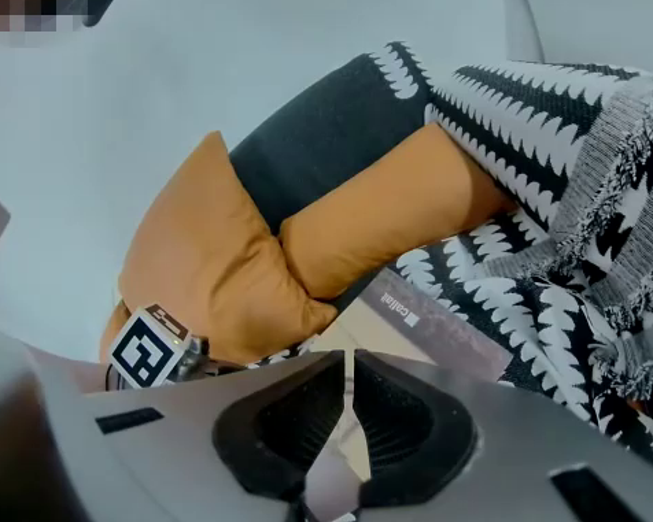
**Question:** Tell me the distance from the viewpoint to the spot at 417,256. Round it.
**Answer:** about 0.27 meters

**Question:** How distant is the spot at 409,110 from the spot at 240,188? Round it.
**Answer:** about 0.33 meters

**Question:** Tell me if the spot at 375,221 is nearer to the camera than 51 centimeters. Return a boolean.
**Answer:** true

